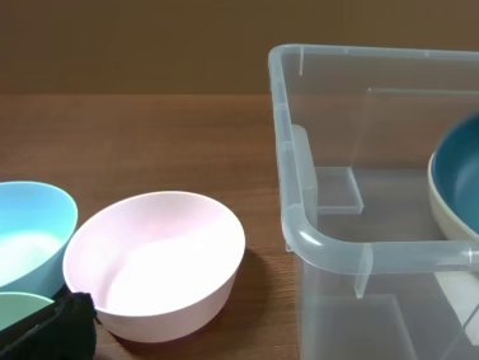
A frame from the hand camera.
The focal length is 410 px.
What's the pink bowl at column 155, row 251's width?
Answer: 113 mm
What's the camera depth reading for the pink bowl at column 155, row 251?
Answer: 330 mm
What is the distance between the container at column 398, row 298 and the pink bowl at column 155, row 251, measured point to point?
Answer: 213 mm
